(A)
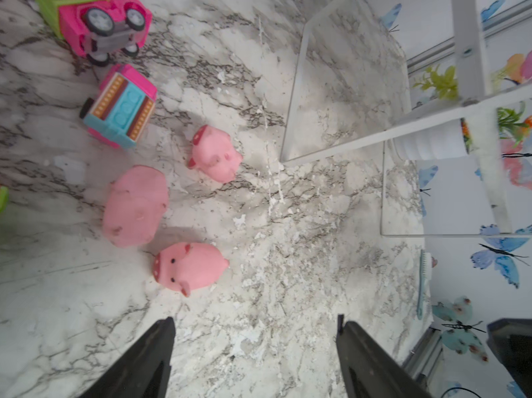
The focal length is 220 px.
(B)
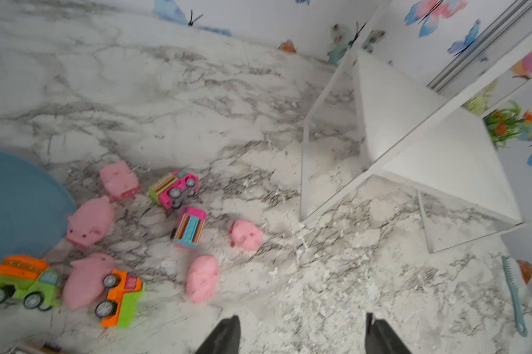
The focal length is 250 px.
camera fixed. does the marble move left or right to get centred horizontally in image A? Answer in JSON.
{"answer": "right"}
